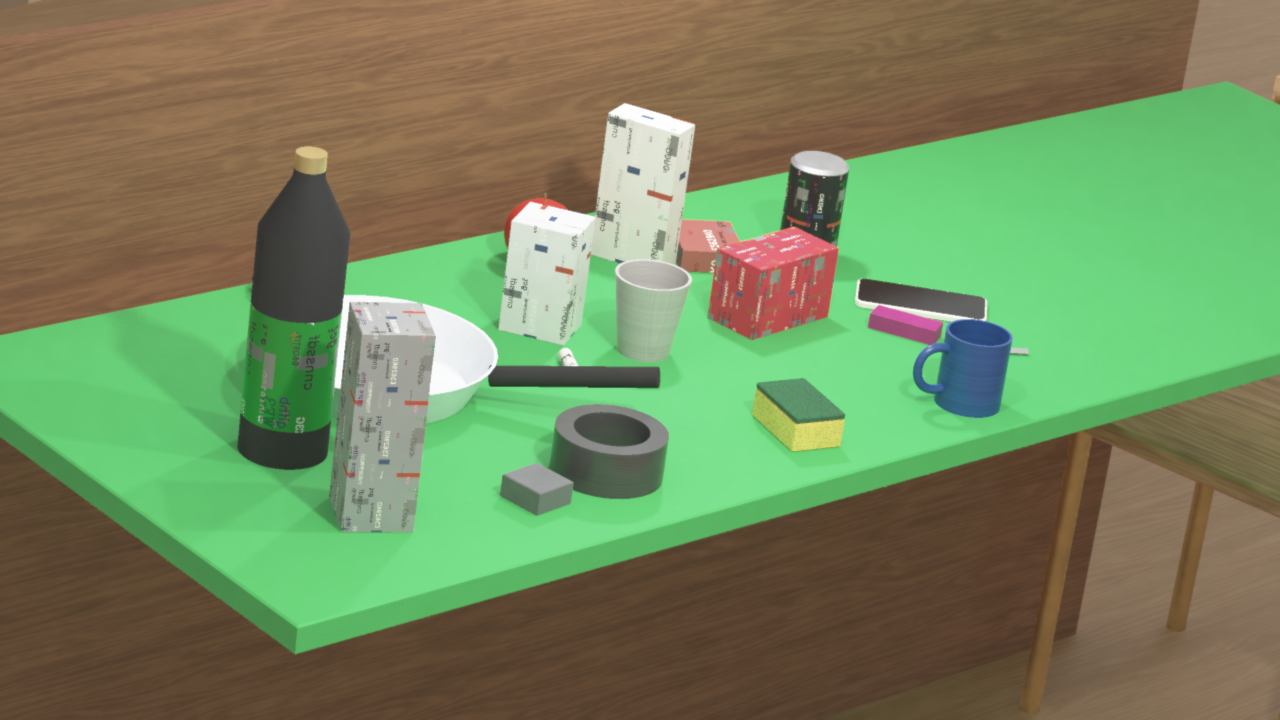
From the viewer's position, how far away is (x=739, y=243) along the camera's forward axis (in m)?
4.160

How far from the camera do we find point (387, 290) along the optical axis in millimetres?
4134

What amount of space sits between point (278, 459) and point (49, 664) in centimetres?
65.7

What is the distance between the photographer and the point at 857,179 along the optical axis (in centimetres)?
461.1

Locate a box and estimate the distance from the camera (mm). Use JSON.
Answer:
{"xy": [702, 243], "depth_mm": 4297}

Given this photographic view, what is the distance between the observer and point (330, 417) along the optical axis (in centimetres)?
372.8

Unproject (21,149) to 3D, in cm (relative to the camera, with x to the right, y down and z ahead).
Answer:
(-63.0, -21.4, 393.6)

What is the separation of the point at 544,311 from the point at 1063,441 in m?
1.455

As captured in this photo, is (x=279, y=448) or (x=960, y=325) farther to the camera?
(x=960, y=325)

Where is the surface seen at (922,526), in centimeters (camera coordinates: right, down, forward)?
(37.9, 22.4, 518.9)

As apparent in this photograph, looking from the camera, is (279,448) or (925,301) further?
(925,301)

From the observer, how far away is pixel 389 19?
13.773 ft

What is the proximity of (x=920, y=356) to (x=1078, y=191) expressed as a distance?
0.735m

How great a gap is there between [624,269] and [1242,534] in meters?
2.096

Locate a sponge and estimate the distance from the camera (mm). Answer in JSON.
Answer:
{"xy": [798, 414], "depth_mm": 3886}

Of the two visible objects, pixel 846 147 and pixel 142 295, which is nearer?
pixel 142 295

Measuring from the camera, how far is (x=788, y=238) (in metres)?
4.191

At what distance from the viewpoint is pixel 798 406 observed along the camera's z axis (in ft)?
12.807

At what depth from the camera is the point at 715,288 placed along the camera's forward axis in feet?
13.635
